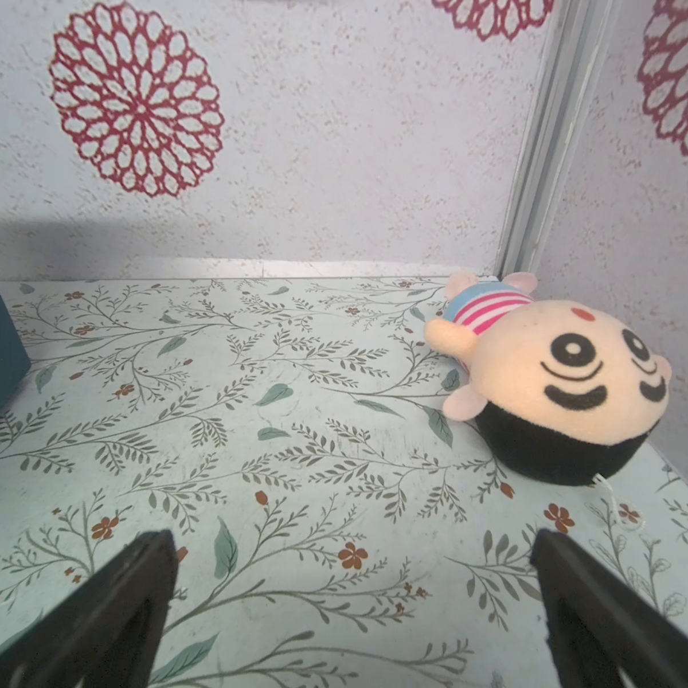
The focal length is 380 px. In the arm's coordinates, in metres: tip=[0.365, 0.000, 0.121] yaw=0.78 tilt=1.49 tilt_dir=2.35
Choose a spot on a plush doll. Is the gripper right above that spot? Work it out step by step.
Plush doll: pixel (565, 382)
Spot straight below the gripper: below the picture
Offset right in the picture ≈ 0.117 m
Offset up in the picture ≈ 0.117 m
Picture right, in the arm's axes = (cos(yaw), sin(yaw)) = (cos(0.78), sin(0.78)) = (0.711, 0.703)
Picture up, in the arm's axes = (-sin(yaw), cos(yaw)) = (-0.703, 0.711)
Move = offset right × picture right + offset up × picture up = 0.117 × (0.711, 0.703) + 0.117 × (-0.703, 0.711) = (0.001, 0.165) m
New position = tip + move = (0.365, 0.000) + (0.001, 0.165) = (0.366, 0.165) m
Length of the move = √(0.001² + 0.165²) = 0.165 m
Lined up (within 0.02 m)? 0.165 ≥ 0.02, so no
